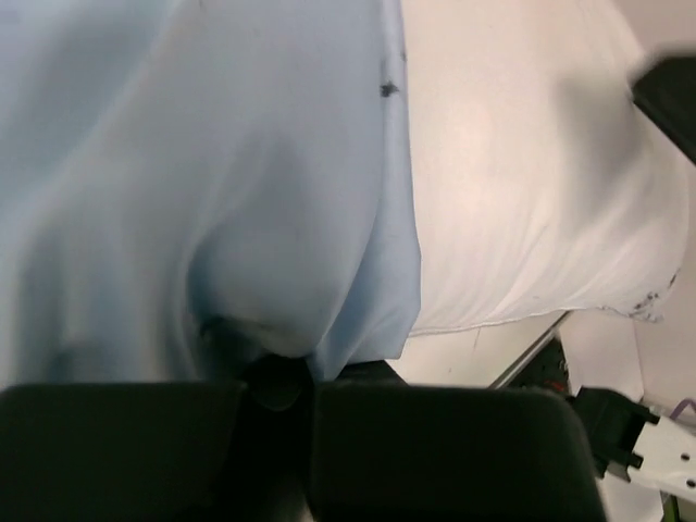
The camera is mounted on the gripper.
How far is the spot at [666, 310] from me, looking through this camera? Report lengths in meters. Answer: Approx. 0.632m
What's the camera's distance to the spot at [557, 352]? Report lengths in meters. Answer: Approx. 0.573m
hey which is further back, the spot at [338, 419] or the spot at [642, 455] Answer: The spot at [642, 455]
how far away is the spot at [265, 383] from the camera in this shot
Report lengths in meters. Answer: Approx. 0.078m
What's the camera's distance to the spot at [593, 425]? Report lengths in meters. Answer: Approx. 0.438m
